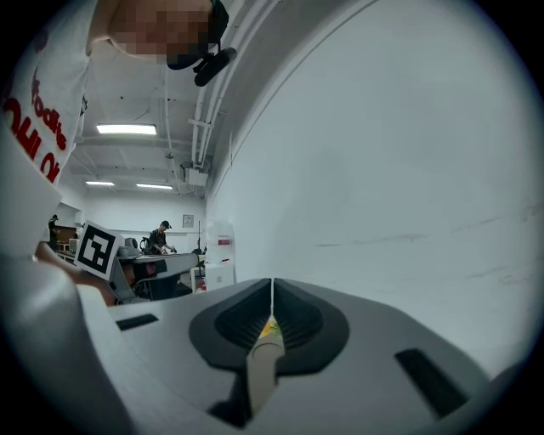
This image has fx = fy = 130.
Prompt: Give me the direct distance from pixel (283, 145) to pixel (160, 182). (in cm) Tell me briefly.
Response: Close to 437.0 cm.

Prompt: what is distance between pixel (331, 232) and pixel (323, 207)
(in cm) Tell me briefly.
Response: Somewhere around 8.9 cm.

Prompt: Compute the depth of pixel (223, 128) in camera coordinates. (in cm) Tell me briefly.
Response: I'd say 214.6 cm.

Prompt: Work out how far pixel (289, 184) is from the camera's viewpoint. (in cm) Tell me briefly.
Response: 58.2 cm, roughly.

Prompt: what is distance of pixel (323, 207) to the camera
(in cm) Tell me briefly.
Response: Pixel (323, 207) sits about 42.3 cm away.

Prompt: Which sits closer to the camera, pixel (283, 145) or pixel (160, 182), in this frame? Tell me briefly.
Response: Should be pixel (283, 145).

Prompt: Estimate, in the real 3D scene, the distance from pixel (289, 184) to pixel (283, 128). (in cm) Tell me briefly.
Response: ~34.7 cm

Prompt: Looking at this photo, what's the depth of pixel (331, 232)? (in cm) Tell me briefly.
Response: Its depth is about 39.2 cm.

